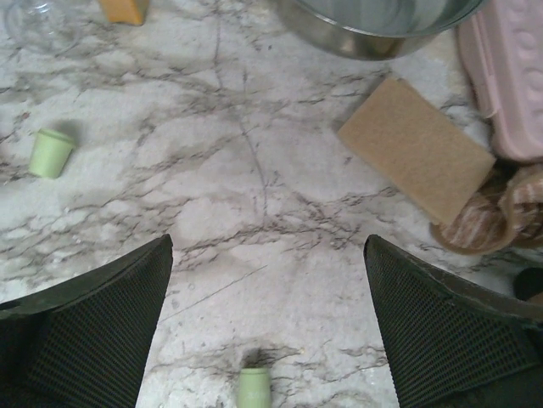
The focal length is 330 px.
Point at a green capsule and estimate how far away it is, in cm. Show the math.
Position in the image: (254, 387)
Endpoints: (237, 388), (270, 388)
Apparent size = 270 - 237 = 33 px
Actual size: about 2.8 cm
Distance = focal length * actual size / apparent size = 330 * 2.8 / 33 = 28.0 cm
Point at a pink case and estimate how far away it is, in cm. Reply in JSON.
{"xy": [509, 68], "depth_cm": 34.4}
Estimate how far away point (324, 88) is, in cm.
38.4
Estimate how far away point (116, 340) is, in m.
0.096
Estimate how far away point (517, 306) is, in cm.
7.5
